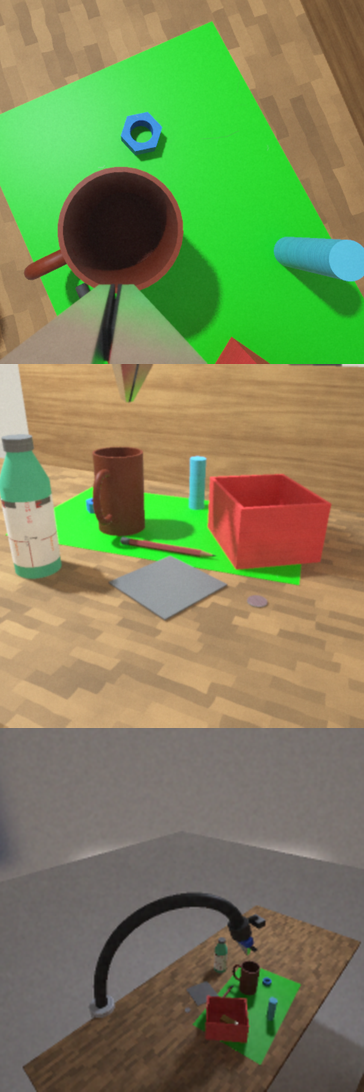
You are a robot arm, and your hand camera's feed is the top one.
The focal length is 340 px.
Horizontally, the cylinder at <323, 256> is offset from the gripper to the right.
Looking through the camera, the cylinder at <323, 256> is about 22.2 centimetres away.
